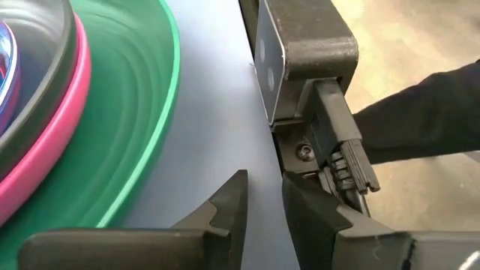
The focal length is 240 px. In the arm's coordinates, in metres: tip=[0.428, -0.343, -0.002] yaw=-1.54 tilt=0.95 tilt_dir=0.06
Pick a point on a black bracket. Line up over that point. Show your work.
Black bracket: at (301, 52)
Where the gripper would land: (264, 184)
Gap right in the picture ~ 0.012 m
Gap up in the picture ~ 0.021 m
Picture right, in the arm's axes = (cos(yaw), sin(yaw)) = (cos(-1.54), sin(-1.54)) = (0.031, -1.000)
Picture up, in the arm's axes = (-sin(yaw), cos(yaw)) = (1.000, 0.031)
Move = gap right * picture right + gap up * picture up = 0.012 * (0.031, -1.000) + 0.021 * (1.000, 0.031) = (0.021, -0.011) m
Target = tip + move = (0.428, -0.343) + (0.021, -0.011) = (0.449, -0.354) m
Distance to move = sqrt(0.021**2 + (-0.011)**2) = 0.024 m
Lined up already (within 0.02 m)? 0.024 >= 0.02, so no
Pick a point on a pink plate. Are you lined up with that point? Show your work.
Pink plate: at (55, 128)
Where the gripper would land: (264, 184)
Gap right in the picture ~ -0.080 m
Gap up in the picture ~ 0.008 m
Picture right, in the arm's axes = (cos(yaw), sin(yaw)) = (cos(-1.54), sin(-1.54)) = (0.031, -1.000)
Picture up, in the arm's axes = (-sin(yaw), cos(yaw)) = (1.000, 0.031)
Move = gap right * picture right + gap up * picture up = -0.080 * (0.031, -1.000) + 0.008 * (1.000, 0.031) = (0.006, 0.080) m
Target = tip + move = (0.428, -0.343) + (0.006, 0.080) = (0.434, -0.263) m
Distance to move = sqrt(0.006**2 + 0.080**2) = 0.080 m
Lined up (within 0.02 m)? 0.080 >= 0.02, so no
